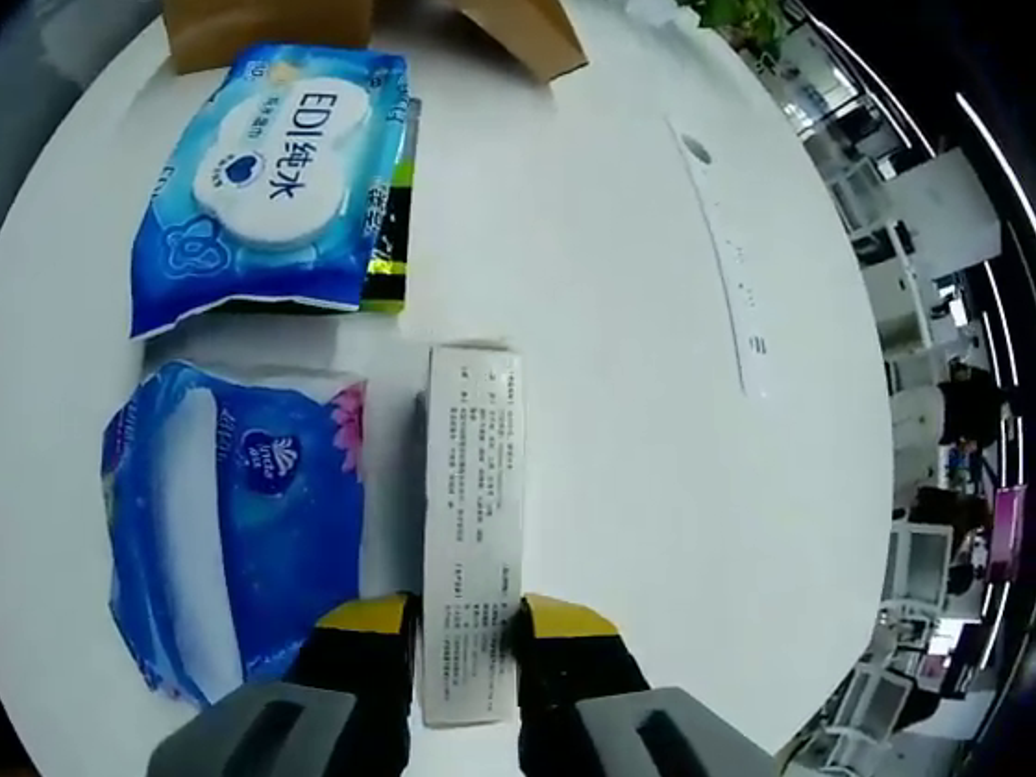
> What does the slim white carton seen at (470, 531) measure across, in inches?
Something like 1.1 inches.
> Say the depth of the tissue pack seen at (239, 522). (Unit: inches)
Maybe 3.4 inches.
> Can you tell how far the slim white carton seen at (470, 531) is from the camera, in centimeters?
Its depth is about 10.4 centimeters.
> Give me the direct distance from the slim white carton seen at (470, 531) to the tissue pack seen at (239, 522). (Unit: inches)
Roughly 2.5 inches in a straight line.
